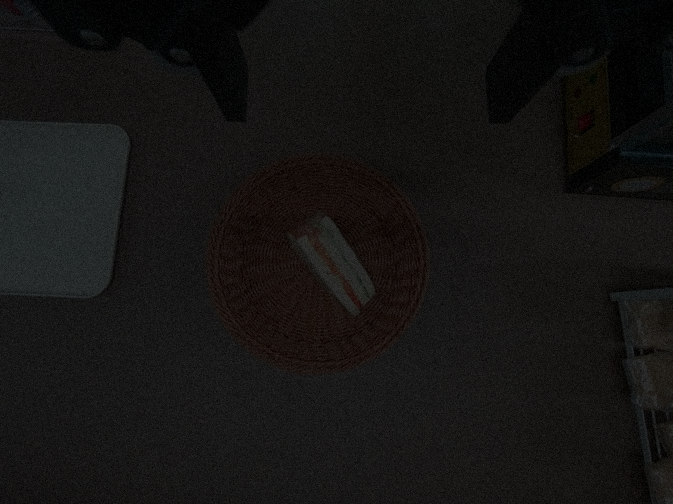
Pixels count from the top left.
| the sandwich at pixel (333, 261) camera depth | 491mm. |
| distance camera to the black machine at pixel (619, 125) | 500mm. |
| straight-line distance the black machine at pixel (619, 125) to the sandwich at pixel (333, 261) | 391mm. |
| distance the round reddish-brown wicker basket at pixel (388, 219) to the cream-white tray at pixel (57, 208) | 490mm. |
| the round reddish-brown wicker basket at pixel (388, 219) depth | 585mm. |
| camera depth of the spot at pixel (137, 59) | 649mm. |
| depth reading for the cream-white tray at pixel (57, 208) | 601mm. |
